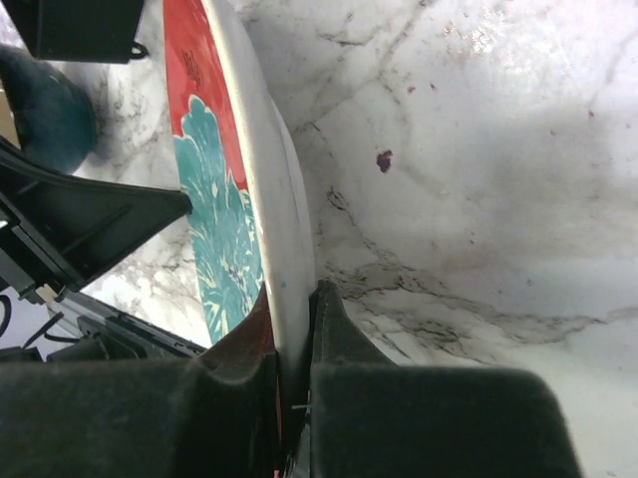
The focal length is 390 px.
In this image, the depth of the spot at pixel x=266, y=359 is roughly 8 cm.
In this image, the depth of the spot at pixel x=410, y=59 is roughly 15 cm.
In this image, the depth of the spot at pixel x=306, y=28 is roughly 17 cm.
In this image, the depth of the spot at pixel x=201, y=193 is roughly 25 cm.
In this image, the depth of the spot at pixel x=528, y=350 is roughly 15 cm.
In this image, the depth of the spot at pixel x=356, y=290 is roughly 20 cm.
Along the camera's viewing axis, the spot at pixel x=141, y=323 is 41 cm out.
